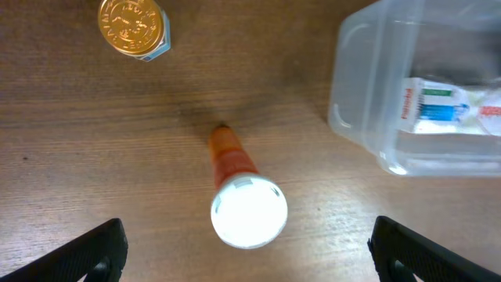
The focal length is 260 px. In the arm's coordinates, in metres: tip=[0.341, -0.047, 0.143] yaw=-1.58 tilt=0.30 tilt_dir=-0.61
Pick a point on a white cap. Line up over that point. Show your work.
White cap: at (249, 204)
Going straight down, the gripper lands at: (242, 211)
Error right in the picture ≈ 0.003 m
Error up in the picture ≈ 0.003 m
Picture right, in the arm's axes = (cos(yaw), sin(yaw)) = (cos(-1.58), sin(-1.58)) = (-0.009, -1.000)
Picture up, in the arm's axes = (-sin(yaw), cos(yaw)) = (1.000, -0.009)
Move = error right × picture right + error up × picture up = 0.003 × (-0.009, -1.000) + 0.003 × (1.000, -0.009) = (0.003, -0.003) m
Goal = tip + move = (0.341, -0.047) + (0.003, -0.003) = (0.344, -0.050) m
Distance to move = √(0.003² + (-0.003)²) = 0.004 m
Lined up already (within 0.02 m)? 0.004 < 0.02, so yes
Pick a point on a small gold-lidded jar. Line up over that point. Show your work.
Small gold-lidded jar: at (135, 27)
Going straight down, the gripper lands at: (242, 211)
Error right in the picture ≈ -0.058 m
Error up in the picture ≈ 0.090 m
Picture right, in the arm's axes = (cos(yaw), sin(yaw)) = (cos(-1.58), sin(-1.58)) = (-0.009, -1.000)
Picture up, in the arm's axes = (-sin(yaw), cos(yaw)) = (1.000, -0.009)
Move = error right × picture right + error up × picture up = -0.058 × (-0.009, -1.000) + 0.090 × (1.000, -0.009) = (0.091, 0.057) m
Goal = tip + move = (0.341, -0.047) + (0.091, 0.057) = (0.432, 0.010) m
Distance to move = √(0.091² + 0.057²) = 0.107 m
Lined up already (within 0.02 m)? 0.107 ≥ 0.02, so no
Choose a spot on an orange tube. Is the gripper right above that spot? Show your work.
Orange tube: at (232, 161)
Going straight down, the gripper lands at: (242, 211)
Error right in the picture ≈ 0.000 m
Error up in the picture ≈ 0.012 m
Picture right, in the arm's axes = (cos(yaw), sin(yaw)) = (cos(-1.58), sin(-1.58)) = (-0.009, -1.000)
Picture up, in the arm's axes = (-sin(yaw), cos(yaw)) = (1.000, -0.009)
Move = error right × picture right + error up × picture up = 0.000 × (-0.009, -1.000) + 0.012 × (1.000, -0.009) = (0.012, 0.000) m
Goal = tip + move = (0.341, -0.047) + (0.012, 0.000) = (0.353, -0.047) m
Distance to move = √(0.012² + 0.000²) = 0.012 m
Lined up (within 0.02 m)? 0.012 < 0.02, so yes
